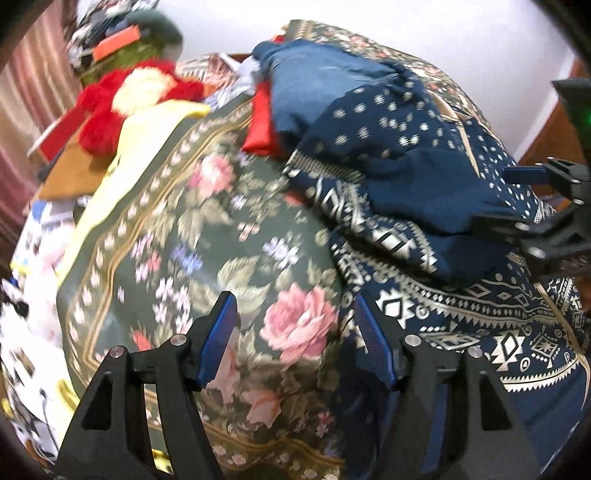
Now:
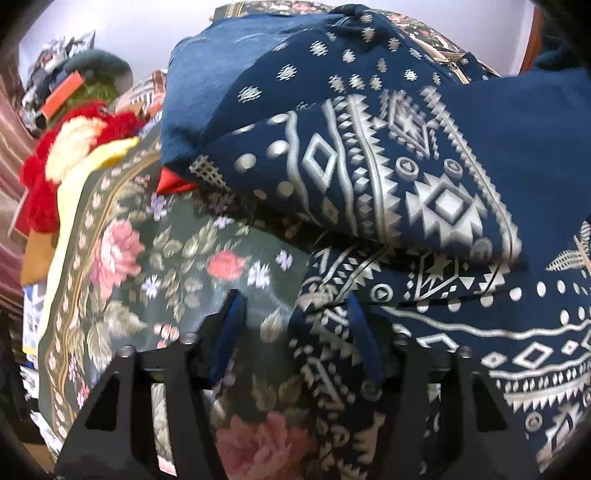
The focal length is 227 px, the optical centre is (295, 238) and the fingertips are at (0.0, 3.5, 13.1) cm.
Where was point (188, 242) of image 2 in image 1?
[270, 182]
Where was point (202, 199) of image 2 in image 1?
[278, 162]
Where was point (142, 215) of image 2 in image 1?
[235, 157]
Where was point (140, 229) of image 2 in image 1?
[234, 165]
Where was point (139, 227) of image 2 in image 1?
[234, 163]
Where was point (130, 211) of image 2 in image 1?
[227, 152]
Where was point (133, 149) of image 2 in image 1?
[214, 113]
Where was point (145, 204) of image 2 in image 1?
[235, 152]
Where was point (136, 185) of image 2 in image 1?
[230, 137]
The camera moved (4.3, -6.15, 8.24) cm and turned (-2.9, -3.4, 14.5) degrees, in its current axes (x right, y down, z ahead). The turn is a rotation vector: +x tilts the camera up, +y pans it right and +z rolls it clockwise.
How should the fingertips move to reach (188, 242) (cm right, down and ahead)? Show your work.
Match in image 1: (270, 182)
Lens distortion: too large to triangulate
Depth ≈ 13.7 cm
Right of the camera ≈ -7.0 cm
Down from the camera ≈ 0.3 cm
From the fingertips = (right, down, depth) - fingertips = (-7.0, 0.3, 13.7) - (0.0, 3.5, 13.1) = (-7.0, -3.2, 0.6) cm
Would the fingertips close on that exact spot? no
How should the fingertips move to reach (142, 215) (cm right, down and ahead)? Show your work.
Match in image 1: (235, 157)
Lens distortion: too large to triangulate
Depth ≈ 14.3 cm
Right of the camera ≈ -11.6 cm
Down from the camera ≈ -1.7 cm
From the fingertips = (right, down, depth) - fingertips = (-11.6, -1.7, 14.3) - (0.0, 3.5, 13.1) = (-11.6, -5.2, 1.2) cm
Would the fingertips close on that exact spot? no
